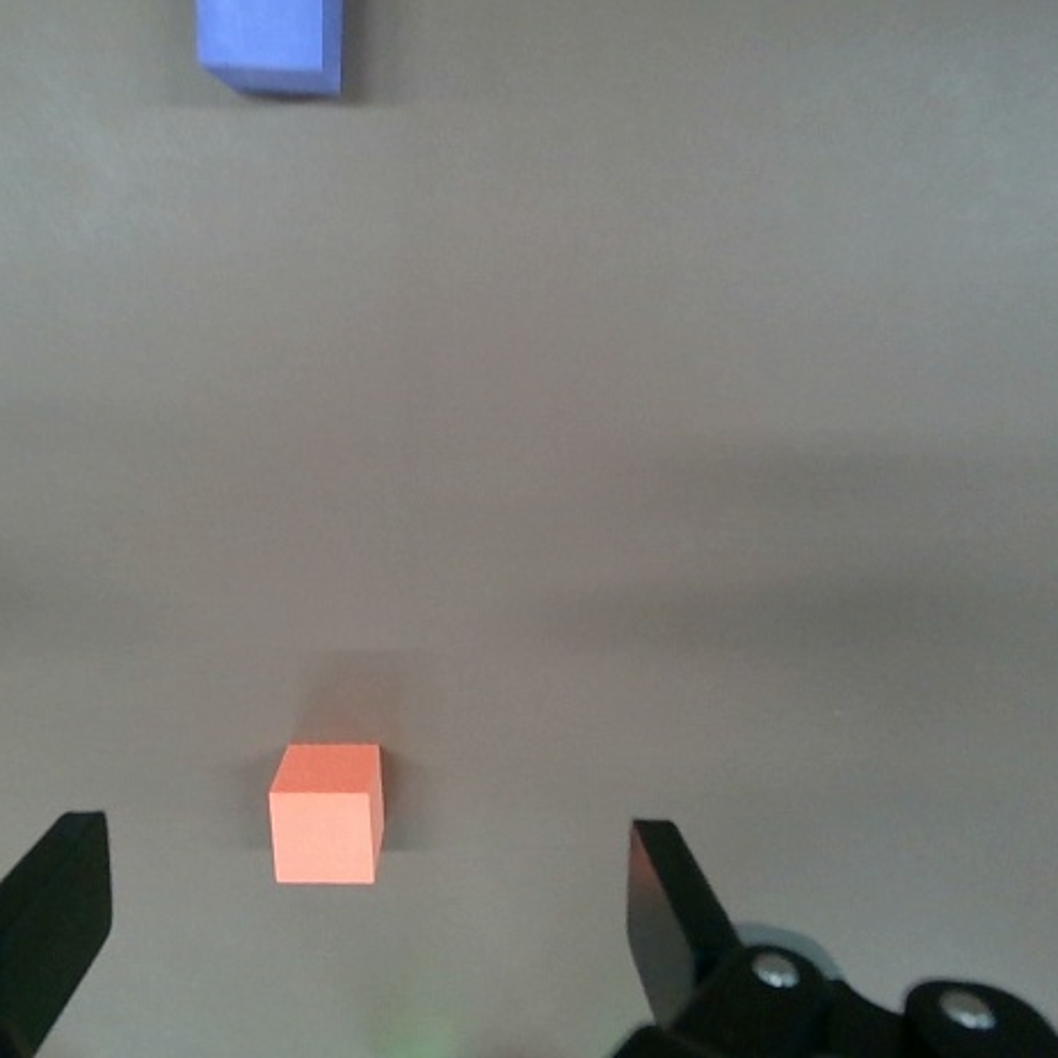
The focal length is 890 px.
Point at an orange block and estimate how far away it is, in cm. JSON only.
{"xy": [325, 796], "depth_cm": 52.7}
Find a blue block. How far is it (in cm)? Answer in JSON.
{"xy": [270, 17], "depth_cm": 41.1}
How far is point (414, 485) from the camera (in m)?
0.531
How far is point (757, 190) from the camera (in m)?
0.479
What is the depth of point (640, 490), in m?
0.527
